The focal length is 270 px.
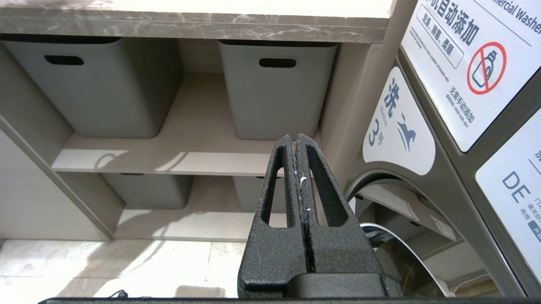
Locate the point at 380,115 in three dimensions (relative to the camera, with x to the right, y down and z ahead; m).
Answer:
(0.142, -0.047, 0.357)

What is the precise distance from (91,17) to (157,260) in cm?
86.0

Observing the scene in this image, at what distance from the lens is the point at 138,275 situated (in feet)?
3.141

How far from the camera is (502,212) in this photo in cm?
16.6

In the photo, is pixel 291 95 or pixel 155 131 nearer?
pixel 291 95

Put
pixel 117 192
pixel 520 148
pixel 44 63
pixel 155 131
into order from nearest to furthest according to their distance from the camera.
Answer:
pixel 520 148 < pixel 44 63 < pixel 155 131 < pixel 117 192

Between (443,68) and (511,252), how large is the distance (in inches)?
5.67

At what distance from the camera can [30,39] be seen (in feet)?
1.813

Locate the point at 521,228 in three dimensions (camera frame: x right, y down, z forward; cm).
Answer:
(14.0, 4.3, 15.4)

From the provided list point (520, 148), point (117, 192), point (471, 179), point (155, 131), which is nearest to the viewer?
point (520, 148)

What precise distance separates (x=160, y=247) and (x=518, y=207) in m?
1.074

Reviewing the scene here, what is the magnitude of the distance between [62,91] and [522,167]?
806 mm

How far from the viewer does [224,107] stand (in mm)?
877

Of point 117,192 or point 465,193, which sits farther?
point 117,192

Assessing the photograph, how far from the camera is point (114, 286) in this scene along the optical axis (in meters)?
0.930

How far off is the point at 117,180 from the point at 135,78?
1.412ft

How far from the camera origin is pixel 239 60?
579 mm

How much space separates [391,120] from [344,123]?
21.0 cm

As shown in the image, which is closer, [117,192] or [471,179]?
[471,179]

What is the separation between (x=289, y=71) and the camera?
59.7 centimetres

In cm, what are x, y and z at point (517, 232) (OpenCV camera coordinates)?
(14.0, 4.6, 15.6)

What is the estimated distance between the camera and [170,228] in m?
1.034

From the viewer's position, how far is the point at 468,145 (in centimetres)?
19.5
